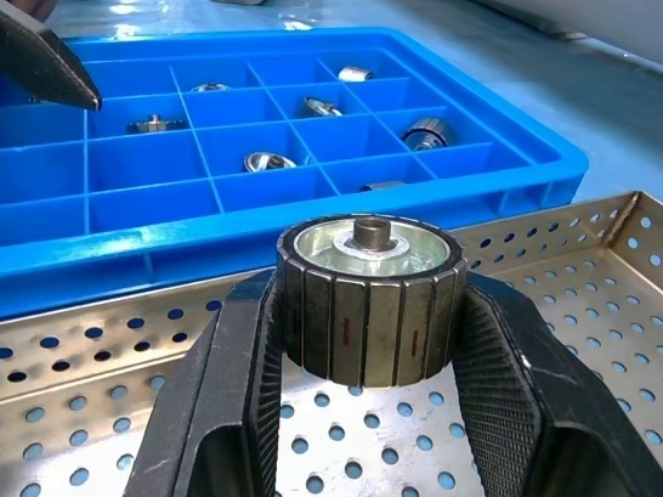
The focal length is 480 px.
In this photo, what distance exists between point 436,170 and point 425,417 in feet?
0.455

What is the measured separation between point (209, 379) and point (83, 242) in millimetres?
114

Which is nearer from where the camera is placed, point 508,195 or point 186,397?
point 186,397

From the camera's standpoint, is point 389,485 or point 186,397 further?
point 389,485

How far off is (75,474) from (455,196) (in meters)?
0.174

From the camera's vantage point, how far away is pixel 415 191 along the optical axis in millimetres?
203

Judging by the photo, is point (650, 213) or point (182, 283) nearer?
point (182, 283)

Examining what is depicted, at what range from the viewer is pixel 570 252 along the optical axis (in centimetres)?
26.7

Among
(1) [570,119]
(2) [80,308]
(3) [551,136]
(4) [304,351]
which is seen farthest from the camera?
(1) [570,119]

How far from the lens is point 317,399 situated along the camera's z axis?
0.186 meters

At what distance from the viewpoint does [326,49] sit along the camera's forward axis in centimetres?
36.3

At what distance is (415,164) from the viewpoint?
257 mm

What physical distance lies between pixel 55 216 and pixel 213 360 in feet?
0.555

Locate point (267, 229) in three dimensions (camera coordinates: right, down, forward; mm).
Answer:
(-23, -7, 172)

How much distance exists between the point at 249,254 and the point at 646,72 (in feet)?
1.896

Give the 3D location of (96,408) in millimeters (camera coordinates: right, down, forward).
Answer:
(-84, 57, 165)

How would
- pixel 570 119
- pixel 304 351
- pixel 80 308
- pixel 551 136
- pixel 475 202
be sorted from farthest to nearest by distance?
pixel 570 119
pixel 551 136
pixel 475 202
pixel 80 308
pixel 304 351

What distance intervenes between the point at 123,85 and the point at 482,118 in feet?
0.780

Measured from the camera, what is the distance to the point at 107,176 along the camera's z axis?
0.239 m

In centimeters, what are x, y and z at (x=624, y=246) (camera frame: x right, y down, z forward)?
(16.4, -0.1, 27.1)

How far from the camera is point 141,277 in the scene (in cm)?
16.5

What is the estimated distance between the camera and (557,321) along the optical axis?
0.767 feet

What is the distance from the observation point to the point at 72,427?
16.0cm
